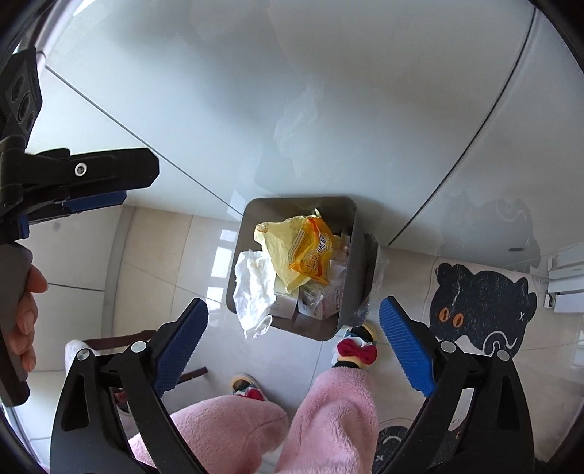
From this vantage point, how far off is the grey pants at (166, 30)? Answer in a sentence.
No grey pants in view, so I can't say.
